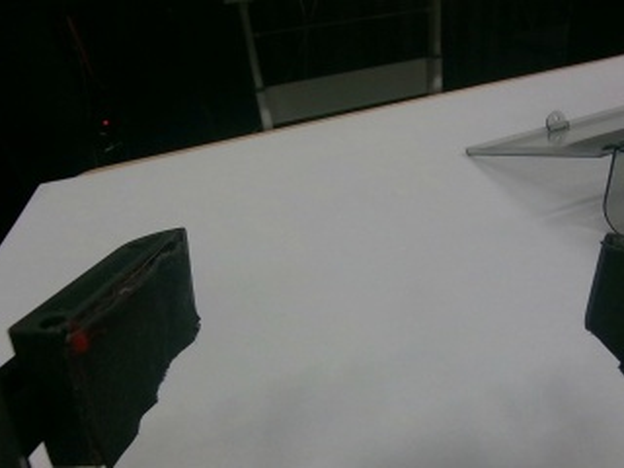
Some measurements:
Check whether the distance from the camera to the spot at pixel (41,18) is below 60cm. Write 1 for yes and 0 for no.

0

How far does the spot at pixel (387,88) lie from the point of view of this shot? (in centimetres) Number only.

134.3

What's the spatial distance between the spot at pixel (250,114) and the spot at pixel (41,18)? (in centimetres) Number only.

50.0

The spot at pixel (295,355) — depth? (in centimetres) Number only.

17.8

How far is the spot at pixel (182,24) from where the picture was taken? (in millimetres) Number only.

1065

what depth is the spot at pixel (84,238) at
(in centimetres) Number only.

30.0

